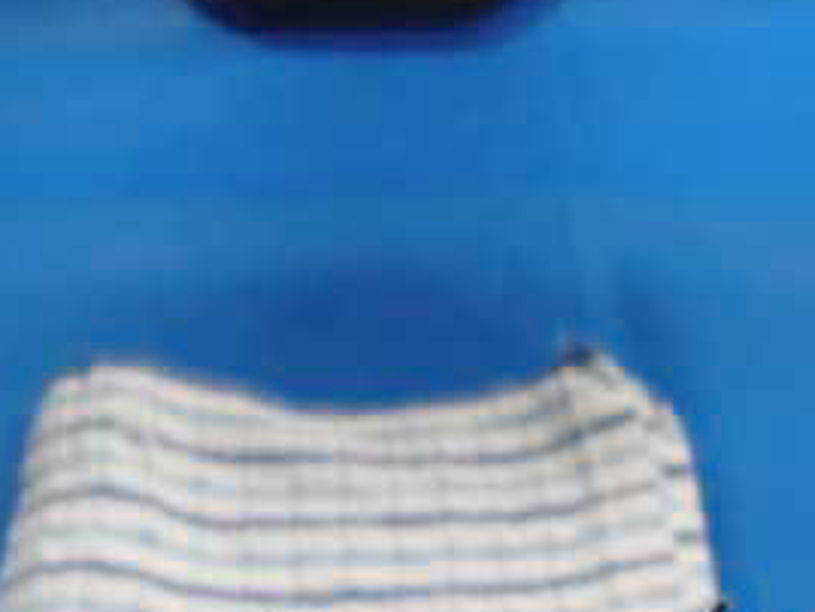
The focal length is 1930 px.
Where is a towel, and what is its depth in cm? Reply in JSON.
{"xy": [495, 562], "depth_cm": 50.2}
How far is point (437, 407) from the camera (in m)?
0.557
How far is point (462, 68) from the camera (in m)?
0.718
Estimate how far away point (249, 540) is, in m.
0.510
